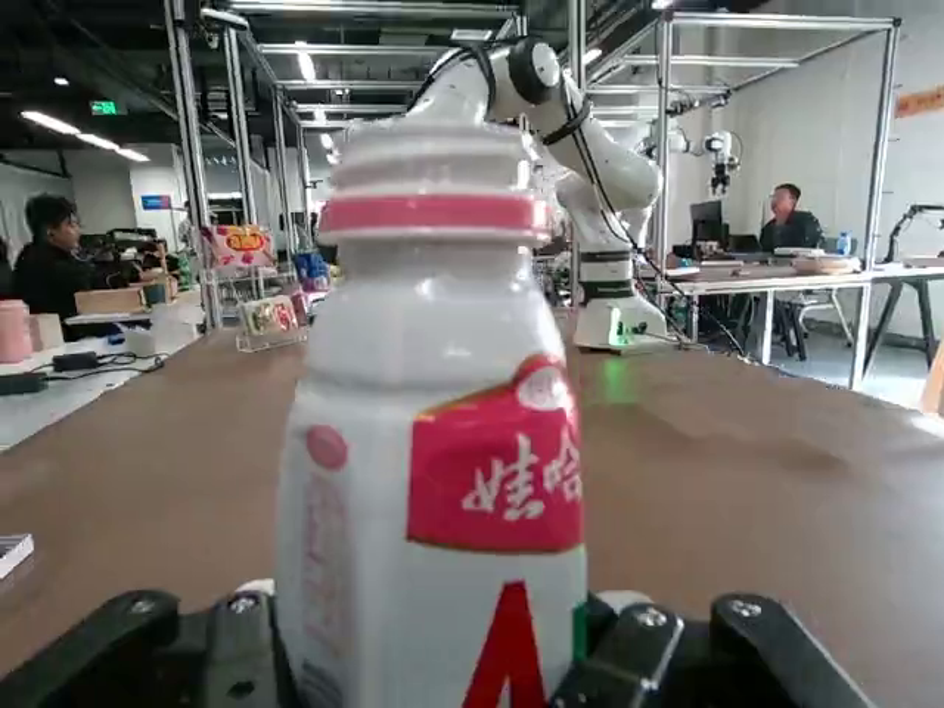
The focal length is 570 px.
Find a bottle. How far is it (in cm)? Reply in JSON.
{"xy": [431, 568], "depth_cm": 8.4}
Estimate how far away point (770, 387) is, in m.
0.891
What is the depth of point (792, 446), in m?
0.651
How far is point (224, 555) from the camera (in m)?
0.471
